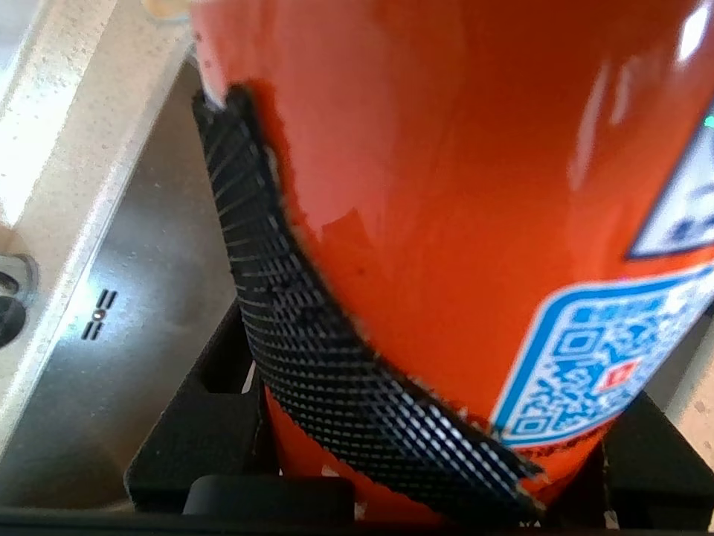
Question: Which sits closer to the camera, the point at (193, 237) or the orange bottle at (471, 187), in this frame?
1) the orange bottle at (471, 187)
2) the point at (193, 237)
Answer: 1)

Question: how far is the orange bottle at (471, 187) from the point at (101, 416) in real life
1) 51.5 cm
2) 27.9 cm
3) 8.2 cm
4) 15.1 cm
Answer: 1)

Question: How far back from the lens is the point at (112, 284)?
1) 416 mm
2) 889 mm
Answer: 1)

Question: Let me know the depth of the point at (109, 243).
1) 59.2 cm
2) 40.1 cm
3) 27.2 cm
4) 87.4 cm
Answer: 2)

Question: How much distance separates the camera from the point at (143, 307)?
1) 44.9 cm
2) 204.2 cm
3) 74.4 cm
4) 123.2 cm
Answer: 1)

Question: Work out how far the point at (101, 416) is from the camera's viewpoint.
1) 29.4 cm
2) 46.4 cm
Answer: 2)

